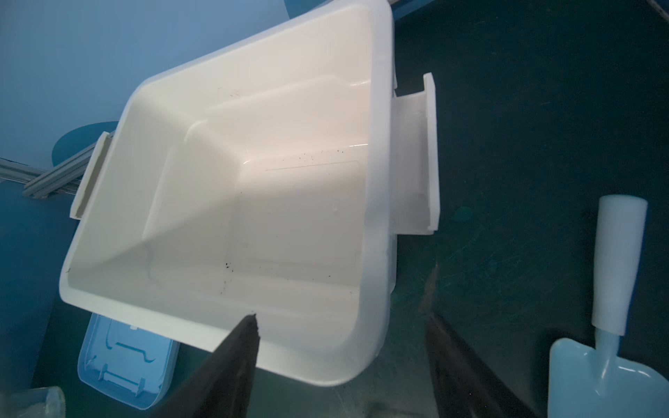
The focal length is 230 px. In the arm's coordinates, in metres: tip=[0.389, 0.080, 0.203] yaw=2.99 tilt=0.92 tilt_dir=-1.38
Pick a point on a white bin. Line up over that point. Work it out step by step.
White bin: at (261, 187)
Spot straight below the gripper: (351, 319)
Error right in the image ≈ -0.211 m
Error up in the image ≈ 0.160 m
Image right, in the arm's axes = (cos(yaw), sin(yaw)) = (cos(2.99), sin(2.99)) = (-0.989, 0.151)
Image up, in the arm's axes = (-sin(yaw), cos(yaw)) = (-0.151, -0.989)
Move = error right * image right + error up * image up = -0.211 * (-0.989, 0.151) + 0.160 * (-0.151, -0.989) = (0.185, -0.190) m
Target = tip + move = (0.389, 0.080) + (0.185, -0.190) = (0.574, -0.110) m
Length of the move = sqrt(0.185^2 + (-0.190)^2) = 0.265 m
Lined up before moving (within 0.02 m)? 0.265 >= 0.02, so no
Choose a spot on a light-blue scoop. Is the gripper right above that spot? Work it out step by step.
Light-blue scoop: at (602, 385)
Spot straight below the gripper: (351, 319)
Error right in the image ≈ 0.143 m
Error up in the image ≈ -0.055 m
Image right, in the arm's axes = (cos(yaw), sin(yaw)) = (cos(2.99), sin(2.99)) = (-0.989, 0.151)
Image up, in the arm's axes = (-sin(yaw), cos(yaw)) = (-0.151, -0.989)
Move = error right * image right + error up * image up = 0.143 * (-0.989, 0.151) + (-0.055) * (-0.151, -0.989) = (-0.133, 0.076) m
Target = tip + move = (0.389, 0.080) + (-0.133, 0.076) = (0.256, 0.156) m
Length of the move = sqrt((-0.133)^2 + 0.076^2) = 0.153 m
Lined up (within 0.02 m)? 0.153 >= 0.02, so no
